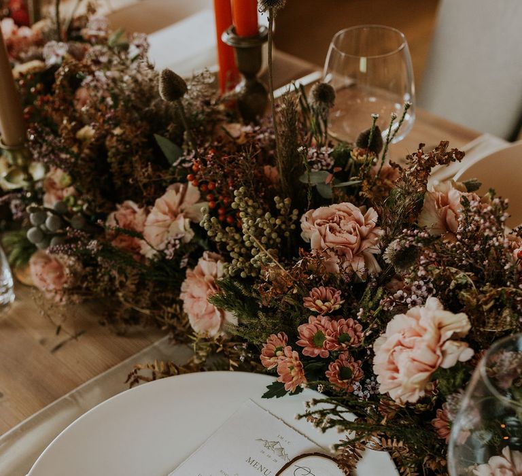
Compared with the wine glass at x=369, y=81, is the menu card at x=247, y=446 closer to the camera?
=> Yes
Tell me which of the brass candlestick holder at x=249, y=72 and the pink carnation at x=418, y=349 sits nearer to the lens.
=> pink carnation
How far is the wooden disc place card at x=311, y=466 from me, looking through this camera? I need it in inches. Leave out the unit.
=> 23.5
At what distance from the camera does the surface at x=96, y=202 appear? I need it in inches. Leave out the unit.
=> 30.9
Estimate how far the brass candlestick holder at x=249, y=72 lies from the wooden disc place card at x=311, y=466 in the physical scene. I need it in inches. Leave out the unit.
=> 16.4
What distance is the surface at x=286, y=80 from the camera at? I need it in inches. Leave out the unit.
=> 40.0
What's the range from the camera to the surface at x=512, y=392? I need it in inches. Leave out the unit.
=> 19.3
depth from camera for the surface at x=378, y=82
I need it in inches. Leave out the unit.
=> 30.5
